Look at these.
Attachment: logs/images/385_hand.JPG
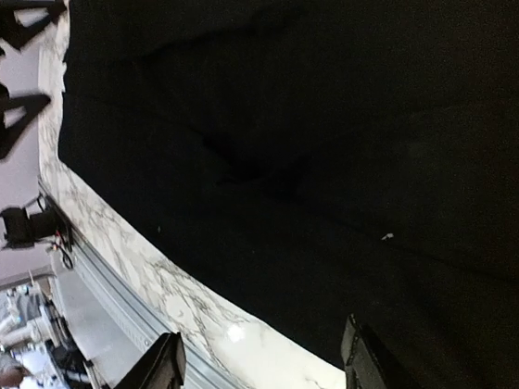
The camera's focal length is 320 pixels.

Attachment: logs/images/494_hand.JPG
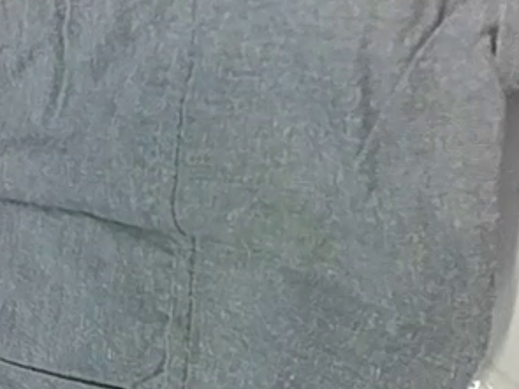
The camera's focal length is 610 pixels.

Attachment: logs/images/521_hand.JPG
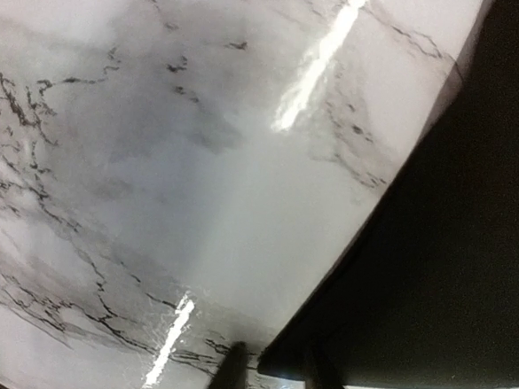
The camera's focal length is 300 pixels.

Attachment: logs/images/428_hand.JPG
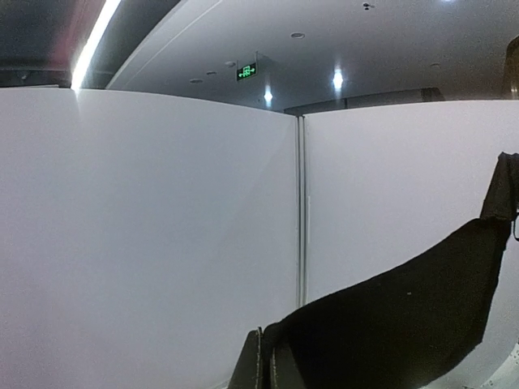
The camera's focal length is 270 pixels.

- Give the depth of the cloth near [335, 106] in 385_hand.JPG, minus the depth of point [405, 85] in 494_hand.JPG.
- 4.5cm
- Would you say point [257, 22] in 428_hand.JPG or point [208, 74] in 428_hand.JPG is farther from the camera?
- Point [208, 74] in 428_hand.JPG
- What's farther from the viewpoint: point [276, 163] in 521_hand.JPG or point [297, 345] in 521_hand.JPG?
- Point [297, 345] in 521_hand.JPG
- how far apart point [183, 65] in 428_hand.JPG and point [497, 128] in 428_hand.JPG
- 304.9cm
